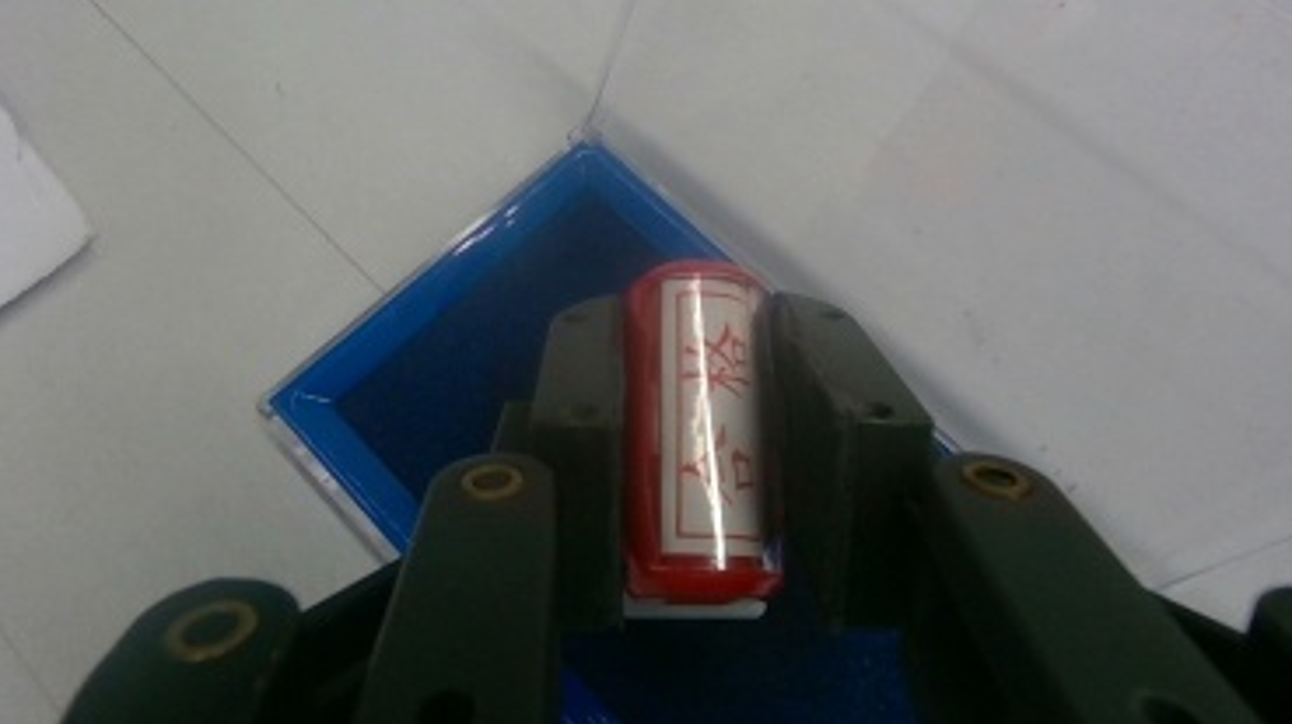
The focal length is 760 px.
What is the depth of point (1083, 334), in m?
0.17
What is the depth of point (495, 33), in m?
0.19
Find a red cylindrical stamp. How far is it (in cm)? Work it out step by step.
Pixel: (698, 550)
Endpoints: (703, 264), (703, 603)
Apparent size = 603 - 264 = 339 px
True size ~ 4.1 cm
Depth = focal length * true size / apparent size = 760 * 4.1 / 339 = 9.2 cm
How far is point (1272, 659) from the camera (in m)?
0.06
